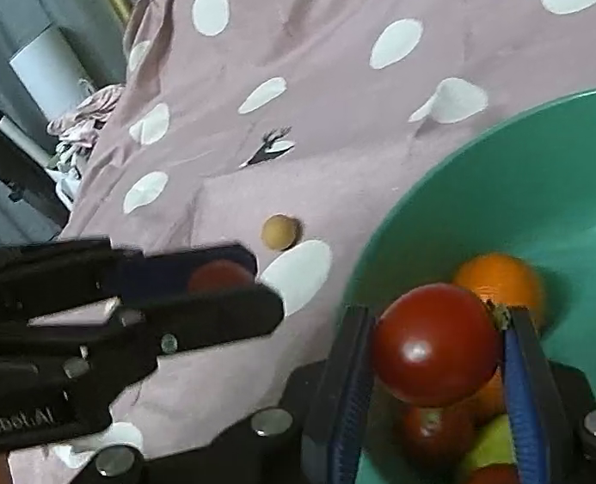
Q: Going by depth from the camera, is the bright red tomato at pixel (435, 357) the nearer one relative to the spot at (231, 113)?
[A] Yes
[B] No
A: A
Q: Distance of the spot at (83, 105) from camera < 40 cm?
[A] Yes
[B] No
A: B
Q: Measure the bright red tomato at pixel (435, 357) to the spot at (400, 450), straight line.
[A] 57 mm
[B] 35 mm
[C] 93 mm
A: C
